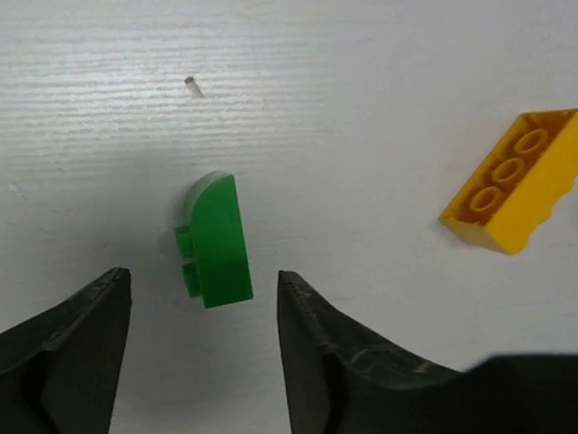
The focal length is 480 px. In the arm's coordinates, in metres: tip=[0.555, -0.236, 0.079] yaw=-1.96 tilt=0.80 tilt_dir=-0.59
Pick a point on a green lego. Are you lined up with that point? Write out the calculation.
Green lego: pixel (210, 240)
Going straight down, the gripper lands at: (188, 262)
Error right in the image ~ 0.008 m
Error up in the image ~ 0.009 m
Image right, in the arm's axes = (cos(yaw), sin(yaw)) = (cos(-1.96), sin(-1.96)) = (-0.379, -0.925)
Image up, in the arm's axes = (-sin(yaw), cos(yaw)) = (0.925, -0.379)
Move = error right * image right + error up * image up = 0.008 * (-0.379, -0.925) + 0.009 * (0.925, -0.379) = (0.005, -0.011) m
Target = tip + move = (0.555, -0.236) + (0.005, -0.011) = (0.560, -0.247) m
Length of the move = sqrt(0.005**2 + (-0.011)**2) = 0.012 m
Lined up (within 0.02 m)? 0.012 < 0.02, so yes
